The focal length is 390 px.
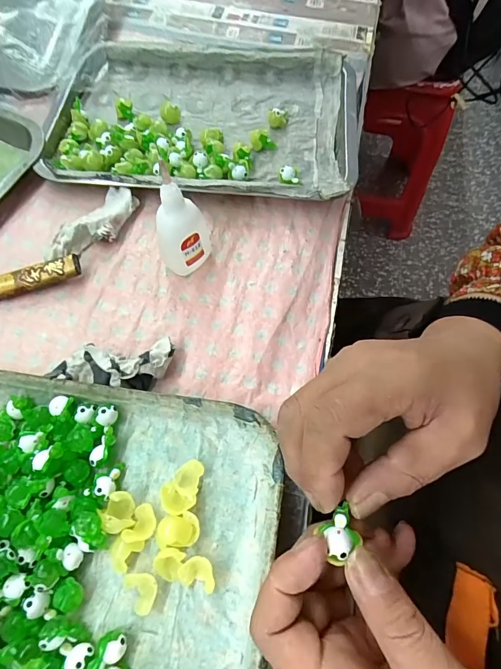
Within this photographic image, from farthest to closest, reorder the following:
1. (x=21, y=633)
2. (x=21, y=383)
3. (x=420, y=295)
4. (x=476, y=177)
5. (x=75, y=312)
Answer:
1. (x=476, y=177)
2. (x=420, y=295)
3. (x=75, y=312)
4. (x=21, y=383)
5. (x=21, y=633)

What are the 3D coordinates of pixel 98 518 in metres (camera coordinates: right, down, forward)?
(-0.093, 0.112, 0.236)

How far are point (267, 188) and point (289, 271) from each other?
7.9cm

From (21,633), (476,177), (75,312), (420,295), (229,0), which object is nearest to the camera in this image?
(21,633)

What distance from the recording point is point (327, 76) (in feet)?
1.406

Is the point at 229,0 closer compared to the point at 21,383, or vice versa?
the point at 21,383

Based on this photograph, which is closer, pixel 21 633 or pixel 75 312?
pixel 21 633

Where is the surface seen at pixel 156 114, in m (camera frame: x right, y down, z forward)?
(-0.101, -0.236, 0.415)

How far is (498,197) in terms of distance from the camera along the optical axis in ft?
4.201

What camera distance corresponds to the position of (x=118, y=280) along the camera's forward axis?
33.7 cm

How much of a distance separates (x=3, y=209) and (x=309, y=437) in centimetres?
36.2

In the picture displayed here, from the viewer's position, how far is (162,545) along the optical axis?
24.1cm

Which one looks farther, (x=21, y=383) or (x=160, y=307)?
(x=160, y=307)

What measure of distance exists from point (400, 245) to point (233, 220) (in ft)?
3.266

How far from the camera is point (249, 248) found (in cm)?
35.3

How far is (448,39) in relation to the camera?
2.426 feet

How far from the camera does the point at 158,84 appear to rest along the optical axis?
44.6 centimetres

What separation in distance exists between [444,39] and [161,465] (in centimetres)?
90.9

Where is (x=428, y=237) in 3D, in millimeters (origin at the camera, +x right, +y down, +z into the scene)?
(563, -306, 1228)

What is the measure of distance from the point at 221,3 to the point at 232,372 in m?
0.517

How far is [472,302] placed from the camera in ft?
0.850

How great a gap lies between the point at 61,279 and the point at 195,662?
11.19 inches

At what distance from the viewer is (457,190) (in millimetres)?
1284
